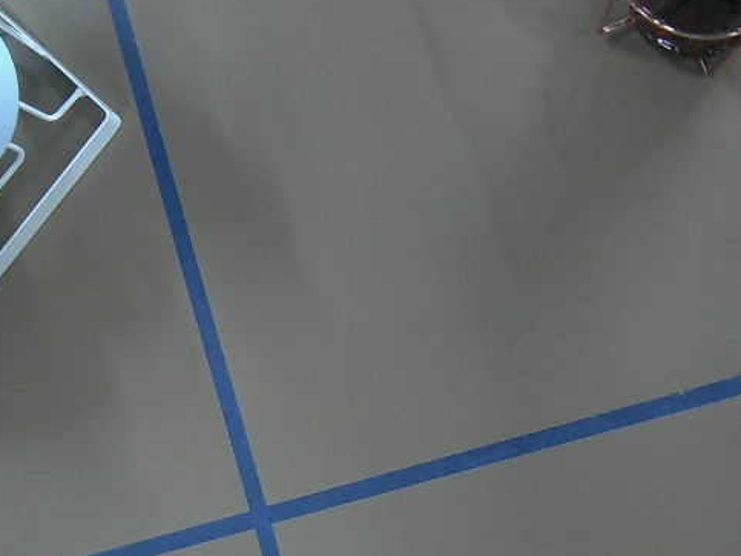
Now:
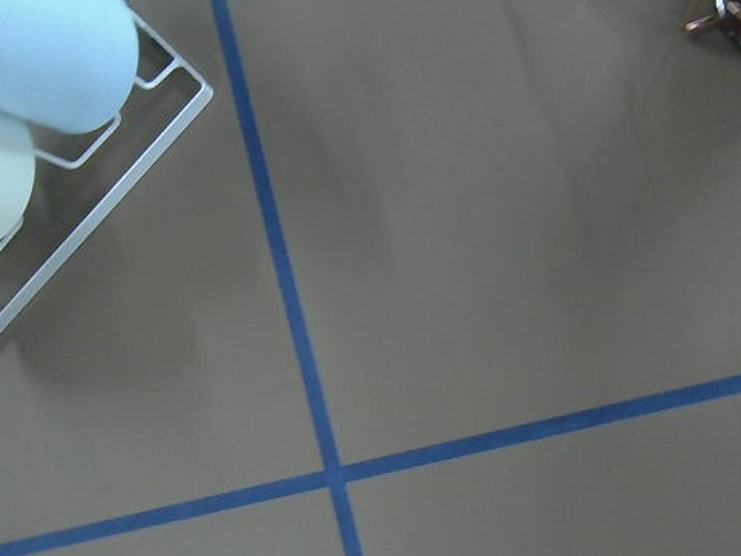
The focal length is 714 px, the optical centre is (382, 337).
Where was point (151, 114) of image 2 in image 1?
[56, 147]
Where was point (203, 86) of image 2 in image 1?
[108, 115]
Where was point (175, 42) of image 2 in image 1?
[79, 69]
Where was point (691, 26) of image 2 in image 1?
[608, 29]
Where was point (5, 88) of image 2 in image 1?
out of view
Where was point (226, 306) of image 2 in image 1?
[142, 343]
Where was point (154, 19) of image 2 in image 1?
[56, 47]
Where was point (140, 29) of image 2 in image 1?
[40, 59]
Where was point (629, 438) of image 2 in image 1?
[562, 465]
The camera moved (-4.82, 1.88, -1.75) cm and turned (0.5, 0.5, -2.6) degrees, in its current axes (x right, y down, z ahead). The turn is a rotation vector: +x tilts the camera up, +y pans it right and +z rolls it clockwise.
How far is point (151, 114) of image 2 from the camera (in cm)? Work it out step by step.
In image 1: (56, 147)
Lens distortion: small
With the camera's turn undone = (56, 147) rotated by (-0.5, -0.5, 2.6) degrees = (58, 138)
Shift in x = 58 - 151 = -93 px
Pixels from centre = 58 - 382 = -324 px
Depth = (focal length × move right - pixels from centre × move ahead) / shift = (714 × (-4.82) - (-324) × (-1.75)) / (-93) = (-3441.48 - 567) / (-93) = -4008.48 / (-93) = 43.1 cm
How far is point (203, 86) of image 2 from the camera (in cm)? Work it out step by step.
In image 1: (108, 115)
Lens distortion: small
With the camera's turn undone = (108, 115) rotated by (-0.5, -0.5, 2.6) degrees = (112, 109)
Shift in x = 112 - 203 = -91 px
Pixels from centre = 112 - 382 = -270 px
Depth = (focal length × move right - pixels from centre × move ahead) / shift = (714 × (-4.82) - (-270) × (-1.75)) / (-91) = (-3441.48 - 472.5) / (-91) = -3913.98 / (-91) = 43.0 cm
